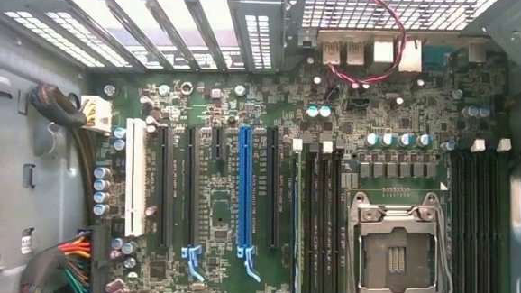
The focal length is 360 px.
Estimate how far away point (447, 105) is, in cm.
28.3
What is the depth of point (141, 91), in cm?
27.7
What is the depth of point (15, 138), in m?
0.202
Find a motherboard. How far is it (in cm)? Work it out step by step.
Position in the image: (303, 188)
Edge pixels: (112, 237), (505, 209)
Size in the image = √((505 - 112)² + (237 - 209)²) = 394 px
Real size ≈ 31.0 cm
Distance from the camera = focal length × real size / size in the image = 360 × 31.0 / 394 = 28.3 cm
